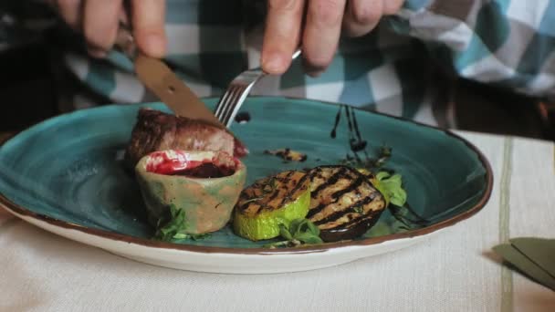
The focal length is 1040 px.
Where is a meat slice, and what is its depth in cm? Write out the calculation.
Location: (177, 136)
Endpoints: (131, 133), (242, 143)
Size in pixels = sqrt((242 - 131)**2 + (143 - 133)**2) = 111 px
Physical size ~ 7.6 cm
Depth = focal length * physical size / size in pixels = 1040 * 7.6 / 111 = 71.2 cm
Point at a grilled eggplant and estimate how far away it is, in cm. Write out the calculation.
Location: (342, 202)
Endpoints: (314, 168), (366, 230)
Size in pixels = sqrt((366 - 314)**2 + (230 - 168)**2) = 81 px
Physical size ~ 5.0 cm
Depth = focal length * physical size / size in pixels = 1040 * 5.0 / 81 = 64.2 cm
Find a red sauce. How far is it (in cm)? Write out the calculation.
Location: (191, 165)
Endpoints: (147, 163), (236, 166)
Size in pixels = sqrt((236 - 147)**2 + (166 - 163)**2) = 89 px
Physical size ~ 5.7 cm
Depth = focal length * physical size / size in pixels = 1040 * 5.7 / 89 = 66.6 cm
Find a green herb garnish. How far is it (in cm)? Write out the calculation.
Location: (298, 234)
Endpoints: (265, 245), (319, 229)
Size in pixels = sqrt((319 - 265)**2 + (245 - 229)**2) = 56 px
Physical size ~ 3.3 cm
Depth = focal length * physical size / size in pixels = 1040 * 3.3 / 56 = 61.3 cm
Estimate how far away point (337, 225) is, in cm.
62.8
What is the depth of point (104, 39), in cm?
79.8
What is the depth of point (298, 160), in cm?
74.5
